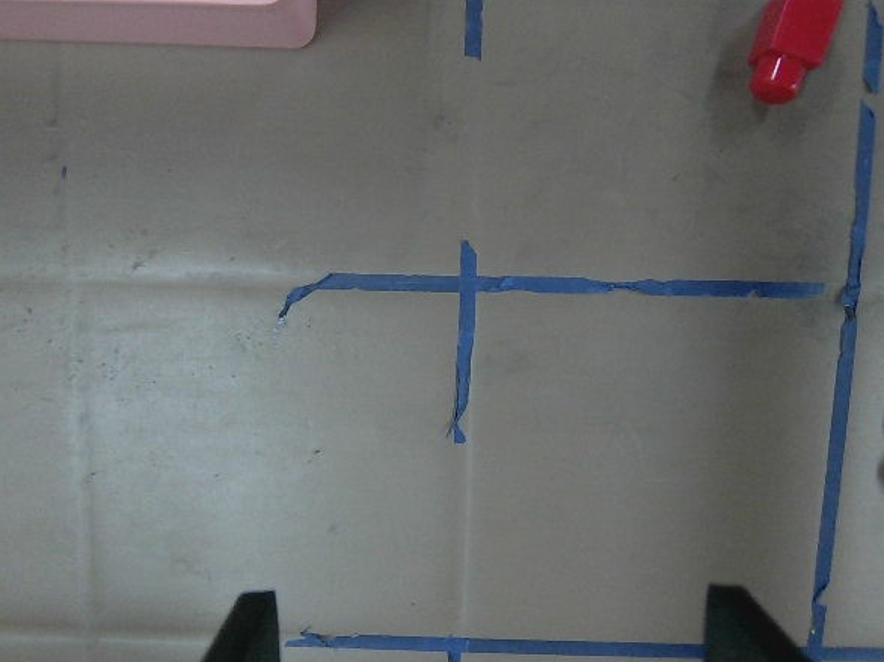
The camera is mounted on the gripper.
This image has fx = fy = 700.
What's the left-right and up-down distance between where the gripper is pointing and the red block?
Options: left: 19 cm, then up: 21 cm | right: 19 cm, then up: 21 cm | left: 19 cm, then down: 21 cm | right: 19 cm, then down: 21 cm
right: 19 cm, then up: 21 cm
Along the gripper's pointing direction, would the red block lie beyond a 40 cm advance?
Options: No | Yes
No
